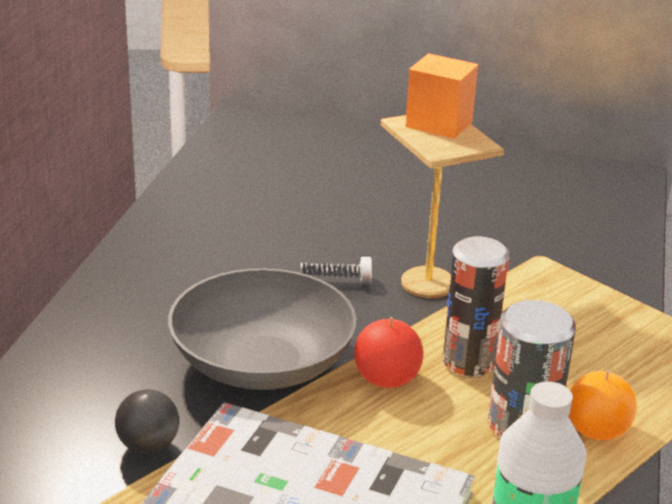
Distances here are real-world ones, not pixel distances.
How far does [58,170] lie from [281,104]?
330 millimetres

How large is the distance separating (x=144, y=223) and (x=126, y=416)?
42.7 cm

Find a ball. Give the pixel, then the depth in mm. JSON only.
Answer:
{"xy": [146, 421], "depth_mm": 1031}

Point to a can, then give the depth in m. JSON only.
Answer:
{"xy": [475, 306], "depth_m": 1.129}

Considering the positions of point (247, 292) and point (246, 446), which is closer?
point (246, 446)

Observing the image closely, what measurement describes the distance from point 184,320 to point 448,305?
0.857 feet

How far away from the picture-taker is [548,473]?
87.9cm

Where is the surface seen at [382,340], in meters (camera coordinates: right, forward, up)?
(0.044, 1.125, -0.083)

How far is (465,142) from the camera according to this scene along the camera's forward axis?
1217mm

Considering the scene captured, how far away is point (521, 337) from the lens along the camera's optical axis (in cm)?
102.9

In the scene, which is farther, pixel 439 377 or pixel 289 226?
pixel 289 226

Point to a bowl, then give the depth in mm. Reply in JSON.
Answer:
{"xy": [261, 327], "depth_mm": 1230}

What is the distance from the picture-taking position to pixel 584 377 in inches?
43.04

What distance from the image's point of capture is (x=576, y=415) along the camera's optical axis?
108.0 cm

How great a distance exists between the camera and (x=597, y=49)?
1.552 metres

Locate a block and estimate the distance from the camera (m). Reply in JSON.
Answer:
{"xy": [441, 96], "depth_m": 1.208}

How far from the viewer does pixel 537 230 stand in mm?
1442

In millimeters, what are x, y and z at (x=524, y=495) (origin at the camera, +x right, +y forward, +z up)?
(140, 893, -181)

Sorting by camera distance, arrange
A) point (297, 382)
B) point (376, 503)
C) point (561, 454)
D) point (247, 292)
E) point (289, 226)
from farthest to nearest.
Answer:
1. point (289, 226)
2. point (247, 292)
3. point (297, 382)
4. point (376, 503)
5. point (561, 454)

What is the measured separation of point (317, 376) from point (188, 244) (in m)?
0.291

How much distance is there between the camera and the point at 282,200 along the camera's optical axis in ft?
4.872
